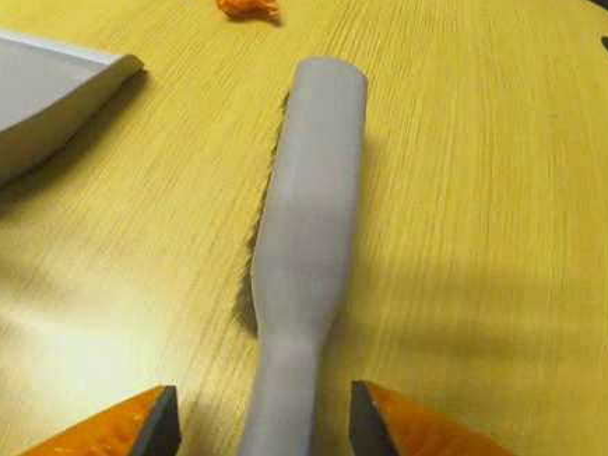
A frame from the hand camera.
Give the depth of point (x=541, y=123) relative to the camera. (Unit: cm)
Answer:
Approximately 28.7 cm
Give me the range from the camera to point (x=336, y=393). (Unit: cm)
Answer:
Approximately 17.6 cm
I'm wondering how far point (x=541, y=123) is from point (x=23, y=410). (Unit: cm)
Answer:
Approximately 35.5 cm
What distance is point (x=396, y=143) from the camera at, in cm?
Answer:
Approximately 24.5 cm
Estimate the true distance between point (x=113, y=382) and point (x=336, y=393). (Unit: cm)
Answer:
Approximately 9.0 cm
